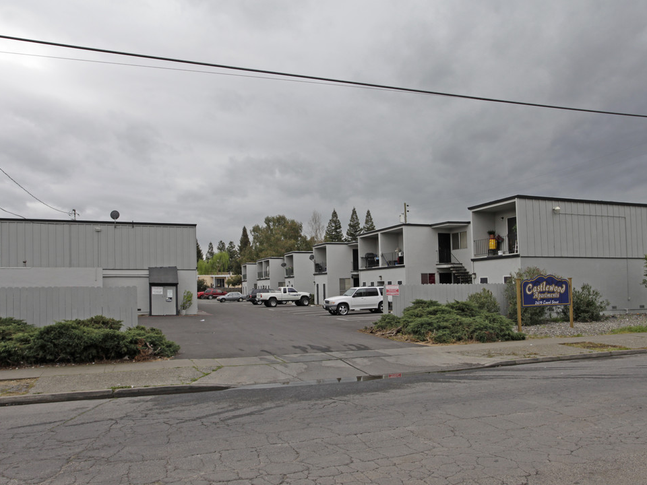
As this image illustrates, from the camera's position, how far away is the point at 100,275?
31378mm

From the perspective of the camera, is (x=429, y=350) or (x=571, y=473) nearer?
(x=571, y=473)

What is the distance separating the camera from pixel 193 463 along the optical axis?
5.51 meters

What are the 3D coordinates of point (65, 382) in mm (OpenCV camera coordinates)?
(-5083, 2778, 10340)

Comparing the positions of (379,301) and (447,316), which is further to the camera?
(379,301)

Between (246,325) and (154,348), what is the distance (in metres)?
9.89

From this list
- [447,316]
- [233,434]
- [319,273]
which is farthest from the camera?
[319,273]

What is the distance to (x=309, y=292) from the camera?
5668 cm

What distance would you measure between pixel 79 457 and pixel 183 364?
22.4ft

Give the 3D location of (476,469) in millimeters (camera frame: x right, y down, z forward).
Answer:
(1525, 2256, 5097)

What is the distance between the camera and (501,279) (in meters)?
26.4

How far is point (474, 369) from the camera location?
12058 mm

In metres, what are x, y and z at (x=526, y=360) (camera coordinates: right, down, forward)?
(5.15, 3.00, 12.96)

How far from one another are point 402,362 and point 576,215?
17466 millimetres

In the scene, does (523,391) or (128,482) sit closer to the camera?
(128,482)

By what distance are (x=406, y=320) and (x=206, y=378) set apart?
9.43 metres

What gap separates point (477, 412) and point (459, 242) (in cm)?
3107

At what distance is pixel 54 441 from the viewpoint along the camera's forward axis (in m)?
6.57

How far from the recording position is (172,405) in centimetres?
872

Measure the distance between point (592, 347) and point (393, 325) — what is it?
6699 millimetres

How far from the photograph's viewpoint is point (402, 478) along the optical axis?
4.88m

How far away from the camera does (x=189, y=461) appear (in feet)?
18.3

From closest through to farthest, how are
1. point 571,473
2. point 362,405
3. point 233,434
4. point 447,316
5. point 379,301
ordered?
1. point 571,473
2. point 233,434
3. point 362,405
4. point 447,316
5. point 379,301
